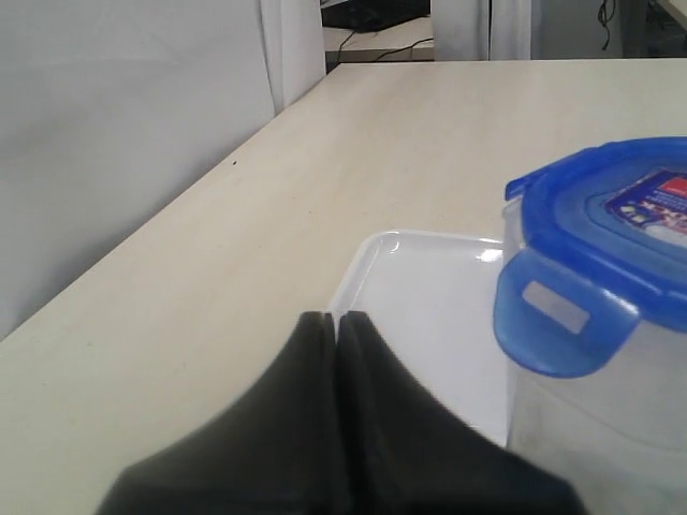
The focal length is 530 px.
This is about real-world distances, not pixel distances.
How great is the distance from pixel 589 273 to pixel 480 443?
0.067 m

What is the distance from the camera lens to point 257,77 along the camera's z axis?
2.406 ft

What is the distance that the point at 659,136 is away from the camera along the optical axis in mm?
562

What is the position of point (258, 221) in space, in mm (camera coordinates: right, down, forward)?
(-82, -11, 516)

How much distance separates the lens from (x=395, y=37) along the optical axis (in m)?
1.105

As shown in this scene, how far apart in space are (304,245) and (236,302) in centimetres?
8.7

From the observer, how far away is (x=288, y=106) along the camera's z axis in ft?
2.630

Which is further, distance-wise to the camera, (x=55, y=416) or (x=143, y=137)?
(x=143, y=137)

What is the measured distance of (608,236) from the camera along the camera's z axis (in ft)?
0.418

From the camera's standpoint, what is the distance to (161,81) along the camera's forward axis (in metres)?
0.564

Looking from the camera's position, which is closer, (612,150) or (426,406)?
(426,406)

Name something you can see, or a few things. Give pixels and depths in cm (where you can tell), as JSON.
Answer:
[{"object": "container", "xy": [601, 430]}, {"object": "tray", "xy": [418, 302], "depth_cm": 38.4}, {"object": "lid", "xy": [605, 208], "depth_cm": 13.7}]

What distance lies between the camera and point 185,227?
52.4cm

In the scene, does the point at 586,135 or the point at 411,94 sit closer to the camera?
the point at 586,135

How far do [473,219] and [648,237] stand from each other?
35.0 cm

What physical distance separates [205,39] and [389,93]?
0.949ft

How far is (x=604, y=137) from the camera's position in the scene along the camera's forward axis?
57.6cm

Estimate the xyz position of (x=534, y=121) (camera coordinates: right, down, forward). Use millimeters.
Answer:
(231, -134, 638)
